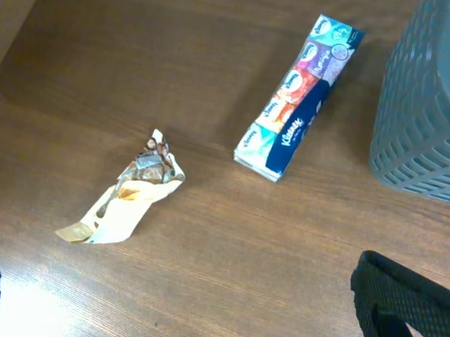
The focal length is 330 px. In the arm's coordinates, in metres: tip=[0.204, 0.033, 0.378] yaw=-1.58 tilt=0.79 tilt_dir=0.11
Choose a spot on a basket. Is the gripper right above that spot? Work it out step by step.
Basket: pixel (440, 147)
Spot straight below the gripper: (222, 269)
Error right in the picture ~ 0.194 m
Error up in the picture ~ 0.101 m
Picture right, in the arm's axes = (cos(yaw), sin(yaw)) = (cos(-1.58), sin(-1.58)) = (-0.009, -1.000)
Picture up, in the arm's axes = (-sin(yaw), cos(yaw)) = (1.000, -0.009)
Move = error right * picture right + error up * picture up = 0.194 * (-0.009, -1.000) + 0.101 * (1.000, -0.009) = (0.099, -0.195) m
Target = tip + move = (0.204, 0.033) + (0.099, -0.195) = (0.303, -0.162) m
Distance to move = sqrt(0.099**2 + (-0.195)**2) = 0.219 m
Lined up (within 0.02 m)? 0.219 >= 0.02, so no
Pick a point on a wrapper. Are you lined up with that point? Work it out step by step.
Wrapper: pixel (152, 177)
Spot straight below the gripper: (222, 269)
Error right in the picture ~ -0.093 m
Error up in the picture ~ 0.119 m
Picture right, in the arm's axes = (cos(yaw), sin(yaw)) = (cos(-1.58), sin(-1.58)) = (-0.009, -1.000)
Picture up, in the arm's axes = (-sin(yaw), cos(yaw)) = (1.000, -0.009)
Move = error right * picture right + error up * picture up = -0.093 * (-0.009, -1.000) + 0.119 * (1.000, -0.009) = (0.120, 0.092) m
Target = tip + move = (0.204, 0.033) + (0.120, 0.092) = (0.324, 0.125) m
Distance to move = sqrt(0.120**2 + 0.092**2) = 0.151 m
Lined up (within 0.02 m)? 0.151 >= 0.02, so no
